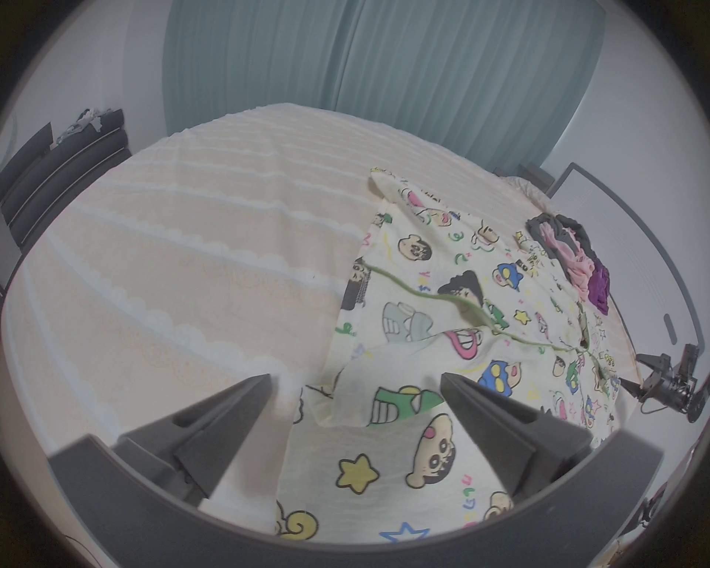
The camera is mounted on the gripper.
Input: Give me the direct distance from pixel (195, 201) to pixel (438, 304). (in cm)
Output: 28.5 cm.
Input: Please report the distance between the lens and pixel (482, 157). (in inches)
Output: 44.6 in.
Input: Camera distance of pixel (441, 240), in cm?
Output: 21.5 cm.
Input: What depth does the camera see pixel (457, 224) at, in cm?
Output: 23.7 cm.
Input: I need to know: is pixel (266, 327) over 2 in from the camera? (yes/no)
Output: Yes.
